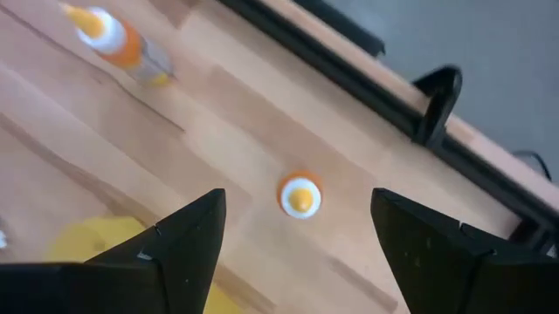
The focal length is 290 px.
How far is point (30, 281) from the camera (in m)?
0.04
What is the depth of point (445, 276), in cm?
7.0
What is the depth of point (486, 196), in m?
0.28
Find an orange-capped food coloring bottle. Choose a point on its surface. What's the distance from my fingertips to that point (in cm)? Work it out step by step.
Where the fingertips would meet: pixel (305, 203), depth ≈ 10.9 cm
Orange-capped food coloring bottle: pixel (107, 34), depth ≈ 19.7 cm
Forward = object depth - fingertip depth = 19.7 - 10.9 = 8.8 cm
Right of the fingertips ≈ -12.9 cm
Down from the fingertips ≈ -10.3 cm
Total distance = sqrt(forward^2 + right^2 + down^2) = sqrt(8.8^2 + (-12.9)^2 + (-10.3)^2) = 18.7 cm
